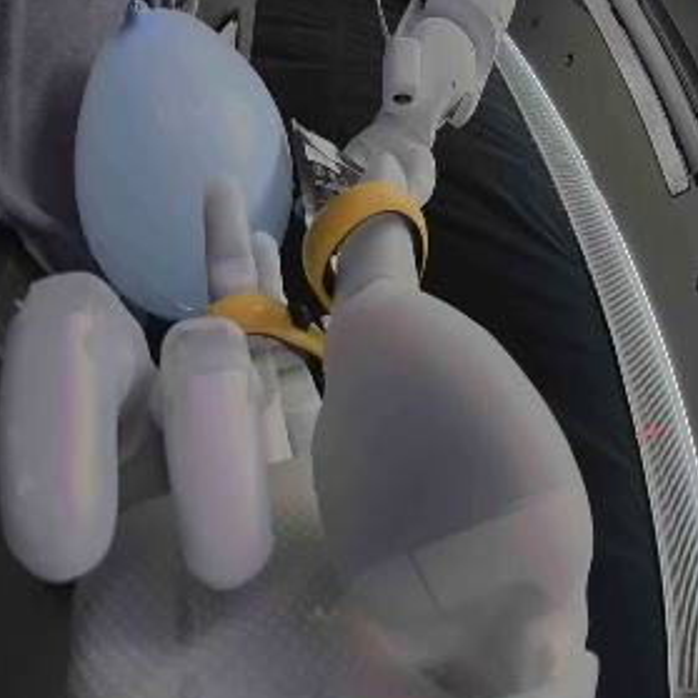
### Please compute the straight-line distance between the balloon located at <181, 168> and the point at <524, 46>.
around 2.68 m

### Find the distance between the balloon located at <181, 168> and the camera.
around 0.16 m

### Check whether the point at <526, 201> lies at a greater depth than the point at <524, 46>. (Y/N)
N

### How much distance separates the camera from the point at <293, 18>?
around 1.42 m

